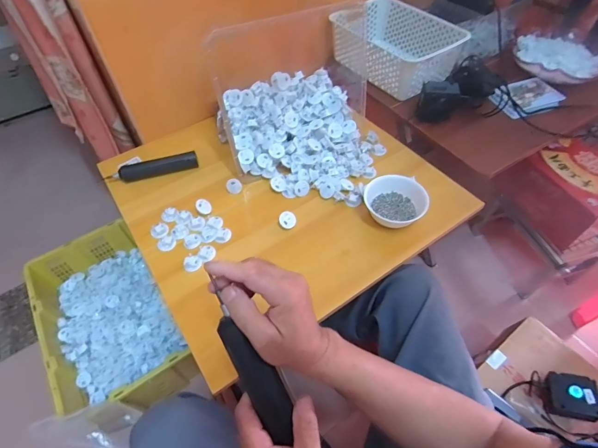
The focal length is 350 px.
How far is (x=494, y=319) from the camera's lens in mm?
1079

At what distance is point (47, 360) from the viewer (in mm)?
784

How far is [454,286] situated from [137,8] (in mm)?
1142

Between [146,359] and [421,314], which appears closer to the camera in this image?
[421,314]

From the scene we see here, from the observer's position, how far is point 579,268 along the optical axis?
3.650 feet

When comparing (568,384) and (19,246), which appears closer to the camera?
(568,384)

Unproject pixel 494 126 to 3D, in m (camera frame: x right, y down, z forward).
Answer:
(0.481, -0.242, 0.871)

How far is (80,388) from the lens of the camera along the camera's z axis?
81.7 centimetres

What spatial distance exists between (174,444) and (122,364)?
460 millimetres

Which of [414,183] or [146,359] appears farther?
[146,359]

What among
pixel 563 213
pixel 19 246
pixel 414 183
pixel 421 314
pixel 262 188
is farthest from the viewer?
pixel 19 246

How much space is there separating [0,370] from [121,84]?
899 mm

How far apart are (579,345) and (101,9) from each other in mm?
1481

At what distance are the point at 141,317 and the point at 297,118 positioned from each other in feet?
2.045

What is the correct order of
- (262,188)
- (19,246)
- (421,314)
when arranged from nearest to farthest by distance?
(421,314), (262,188), (19,246)

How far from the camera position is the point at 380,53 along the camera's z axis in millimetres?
818

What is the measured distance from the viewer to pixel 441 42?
857 mm

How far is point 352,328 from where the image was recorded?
0.726 m

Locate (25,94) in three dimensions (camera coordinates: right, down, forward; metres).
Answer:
(-1.276, -0.604, 1.647)

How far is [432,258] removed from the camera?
3.811ft

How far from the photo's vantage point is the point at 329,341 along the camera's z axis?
364 millimetres

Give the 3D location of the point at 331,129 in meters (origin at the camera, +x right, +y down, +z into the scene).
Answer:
(0.071, -0.207, 0.773)

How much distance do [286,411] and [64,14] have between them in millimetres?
839
